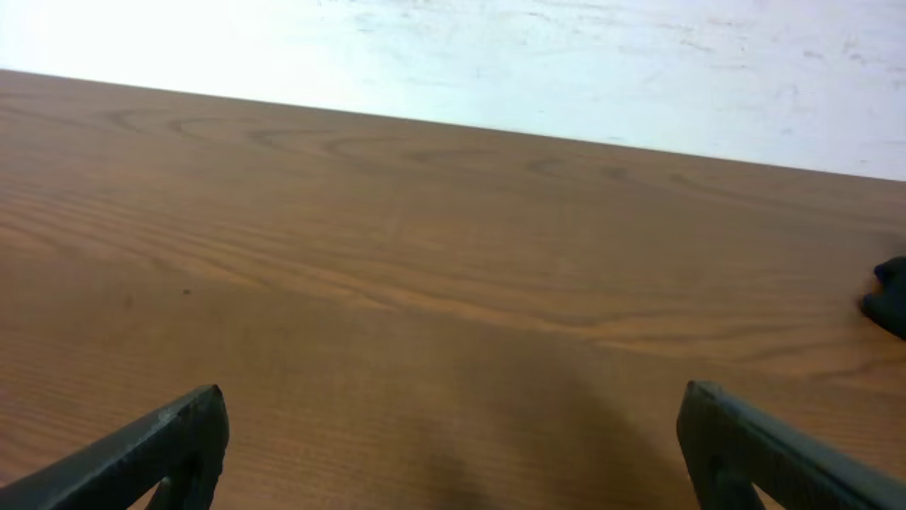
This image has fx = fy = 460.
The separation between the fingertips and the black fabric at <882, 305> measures 428mm.
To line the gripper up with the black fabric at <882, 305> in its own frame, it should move 338mm to the right and 114mm down.
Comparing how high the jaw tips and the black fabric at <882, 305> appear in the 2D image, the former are lower.
